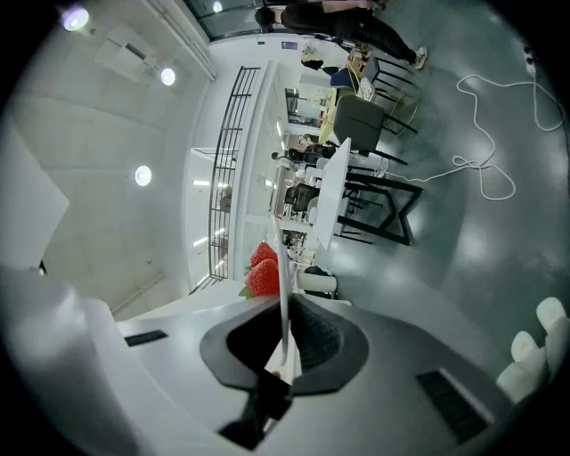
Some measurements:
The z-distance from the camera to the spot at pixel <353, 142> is 948 mm.
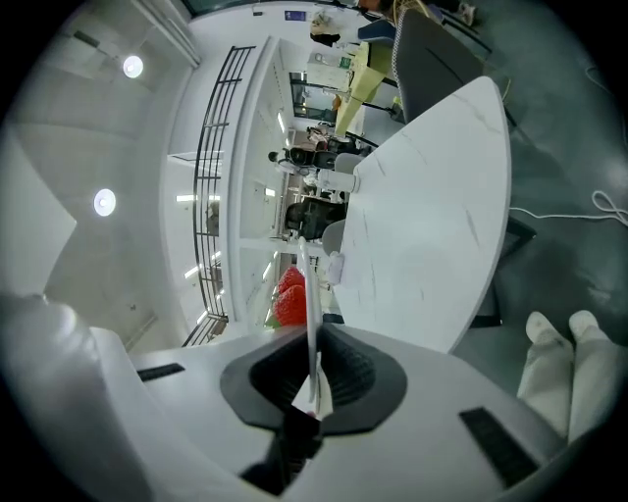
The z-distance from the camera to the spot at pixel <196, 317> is 5190 mm.
